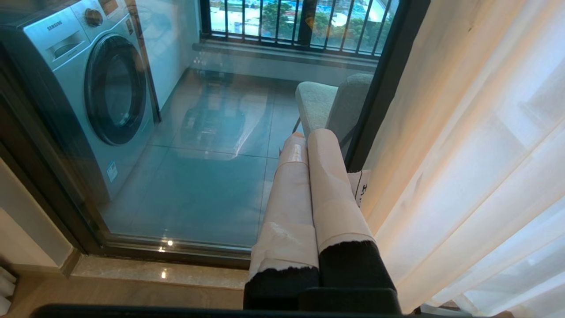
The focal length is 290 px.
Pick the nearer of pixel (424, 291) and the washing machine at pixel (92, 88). The washing machine at pixel (92, 88) is in front.
